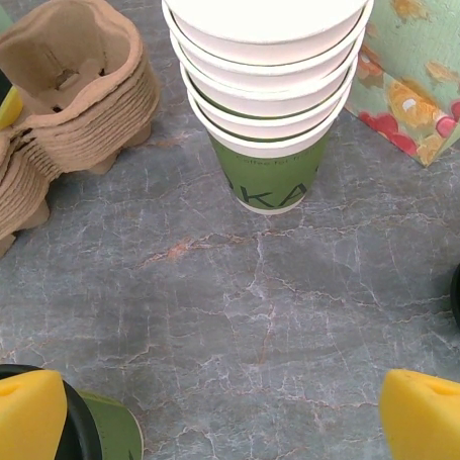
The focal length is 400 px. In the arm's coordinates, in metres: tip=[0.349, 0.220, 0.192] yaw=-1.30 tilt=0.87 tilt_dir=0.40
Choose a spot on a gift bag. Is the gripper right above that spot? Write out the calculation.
Gift bag: pixel (440, 61)
Going straight down, the gripper lands at: (263, 401)
Gap right in the image ~ 0.116 m
Gap up in the image ~ 0.181 m
Image right, in the arm's axes = (cos(yaw), sin(yaw)) = (cos(-1.30), sin(-1.30)) = (0.267, -0.964)
Image up, in the arm's axes = (-sin(yaw), cos(yaw)) = (0.964, 0.267)
Move = gap right * image right + gap up * image up = 0.116 * (0.267, -0.964) + 0.181 * (0.964, 0.267) = (0.205, -0.063) m
Goal = tip + move = (0.349, 0.220) + (0.205, -0.063) = (0.554, 0.157) m
Distance to move = sqrt(0.205**2 + (-0.063)**2) = 0.214 m
Lined up (within 0.02 m)? 0.214 >= 0.02, so no
